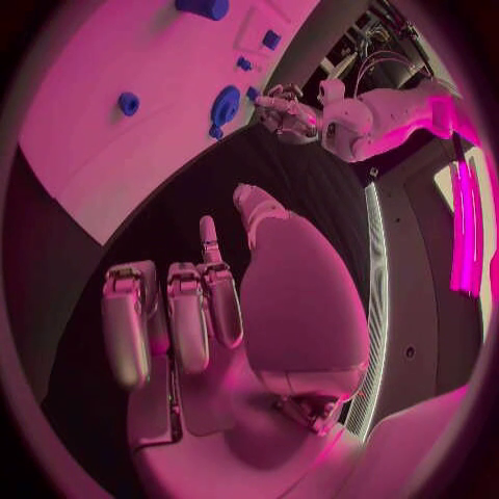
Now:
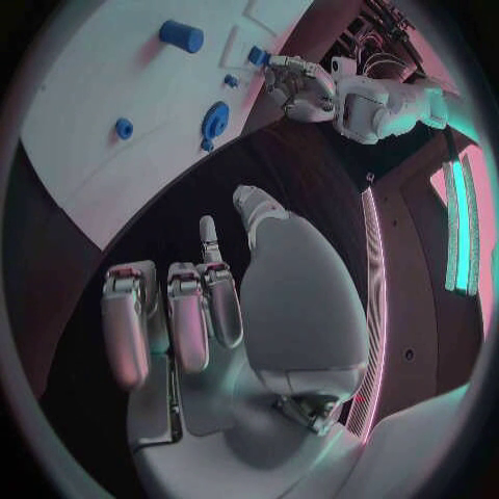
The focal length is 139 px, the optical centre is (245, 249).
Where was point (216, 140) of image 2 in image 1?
[225, 128]
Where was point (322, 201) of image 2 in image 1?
[326, 195]
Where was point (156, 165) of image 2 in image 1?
[162, 151]
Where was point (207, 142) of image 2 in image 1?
[215, 129]
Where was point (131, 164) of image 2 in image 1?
[134, 148]
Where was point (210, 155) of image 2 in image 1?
[219, 143]
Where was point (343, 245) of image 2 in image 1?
[347, 241]
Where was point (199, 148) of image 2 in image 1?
[207, 134]
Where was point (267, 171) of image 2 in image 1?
[272, 164]
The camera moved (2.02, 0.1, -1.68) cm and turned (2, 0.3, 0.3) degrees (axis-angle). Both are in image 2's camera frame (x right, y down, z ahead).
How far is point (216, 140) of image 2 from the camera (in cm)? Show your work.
In image 1: (225, 128)
Lens distortion: too large to triangulate
Depth by eye ≈ 27.0 cm
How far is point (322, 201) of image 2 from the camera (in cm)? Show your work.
In image 1: (326, 195)
Lens distortion: too large to triangulate
Depth by eye ≈ 112.8 cm
